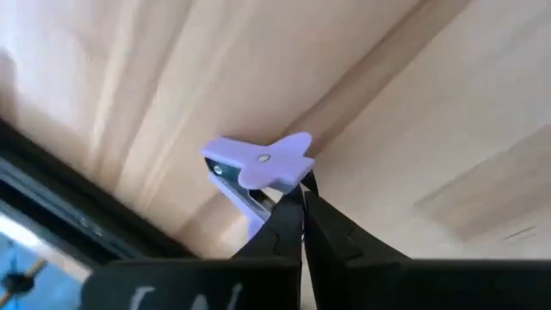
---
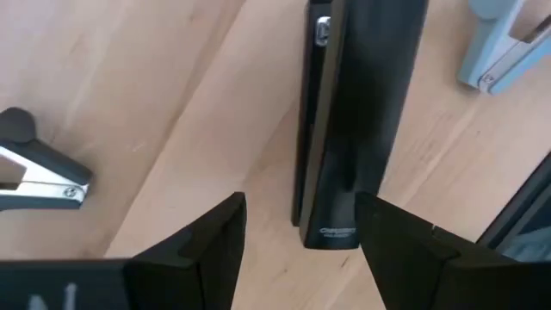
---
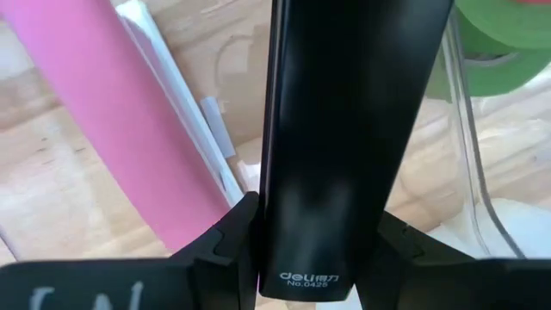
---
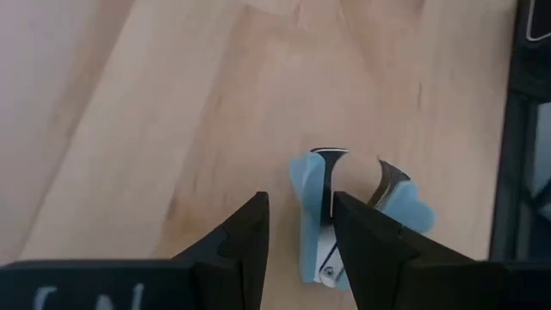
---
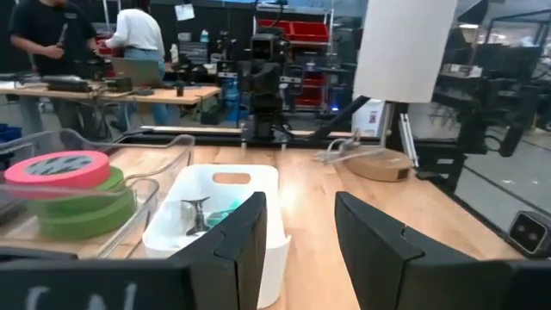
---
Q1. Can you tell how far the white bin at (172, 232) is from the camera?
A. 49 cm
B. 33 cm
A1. B. 33 cm

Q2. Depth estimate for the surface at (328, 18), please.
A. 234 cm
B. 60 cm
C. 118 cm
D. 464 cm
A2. D. 464 cm

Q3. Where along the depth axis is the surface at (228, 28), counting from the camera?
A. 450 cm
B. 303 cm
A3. A. 450 cm

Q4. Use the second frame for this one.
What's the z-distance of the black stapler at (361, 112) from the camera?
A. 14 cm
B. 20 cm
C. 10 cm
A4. C. 10 cm

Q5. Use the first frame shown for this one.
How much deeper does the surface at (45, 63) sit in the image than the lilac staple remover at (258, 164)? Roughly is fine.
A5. 2 cm

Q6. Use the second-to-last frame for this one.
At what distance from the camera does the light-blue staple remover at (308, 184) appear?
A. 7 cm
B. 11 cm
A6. B. 11 cm

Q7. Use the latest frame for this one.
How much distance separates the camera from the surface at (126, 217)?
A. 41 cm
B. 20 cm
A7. A. 41 cm

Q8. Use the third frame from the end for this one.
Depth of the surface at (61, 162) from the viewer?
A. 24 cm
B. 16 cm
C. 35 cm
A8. B. 16 cm

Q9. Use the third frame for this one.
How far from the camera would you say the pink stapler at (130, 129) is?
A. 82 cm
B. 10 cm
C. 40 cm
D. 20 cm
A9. B. 10 cm

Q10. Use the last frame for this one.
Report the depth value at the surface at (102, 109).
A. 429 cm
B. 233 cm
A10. B. 233 cm

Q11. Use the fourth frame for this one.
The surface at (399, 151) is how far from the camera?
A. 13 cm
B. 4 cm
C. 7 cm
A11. A. 13 cm

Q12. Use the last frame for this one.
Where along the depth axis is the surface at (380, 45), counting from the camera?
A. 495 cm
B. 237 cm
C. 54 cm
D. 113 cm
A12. C. 54 cm

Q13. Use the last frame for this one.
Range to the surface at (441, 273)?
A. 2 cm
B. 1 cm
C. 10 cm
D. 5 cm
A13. D. 5 cm

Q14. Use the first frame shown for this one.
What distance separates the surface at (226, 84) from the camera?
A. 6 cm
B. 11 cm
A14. B. 11 cm

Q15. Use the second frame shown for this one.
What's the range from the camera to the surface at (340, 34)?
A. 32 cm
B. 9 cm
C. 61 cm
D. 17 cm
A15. B. 9 cm

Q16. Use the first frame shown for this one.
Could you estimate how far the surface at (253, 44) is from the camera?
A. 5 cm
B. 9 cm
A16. B. 9 cm

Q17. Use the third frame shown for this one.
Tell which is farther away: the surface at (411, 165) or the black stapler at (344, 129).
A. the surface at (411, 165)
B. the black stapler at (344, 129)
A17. A. the surface at (411, 165)

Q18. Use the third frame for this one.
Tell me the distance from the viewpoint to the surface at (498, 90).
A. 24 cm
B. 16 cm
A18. B. 16 cm

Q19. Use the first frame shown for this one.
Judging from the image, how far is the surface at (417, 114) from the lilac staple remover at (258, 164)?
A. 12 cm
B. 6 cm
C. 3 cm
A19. B. 6 cm

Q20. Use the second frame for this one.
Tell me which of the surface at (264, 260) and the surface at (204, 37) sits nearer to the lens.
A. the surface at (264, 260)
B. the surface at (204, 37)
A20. B. the surface at (204, 37)

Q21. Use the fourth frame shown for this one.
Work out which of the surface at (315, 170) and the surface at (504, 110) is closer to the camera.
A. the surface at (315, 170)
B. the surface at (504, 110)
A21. A. the surface at (315, 170)

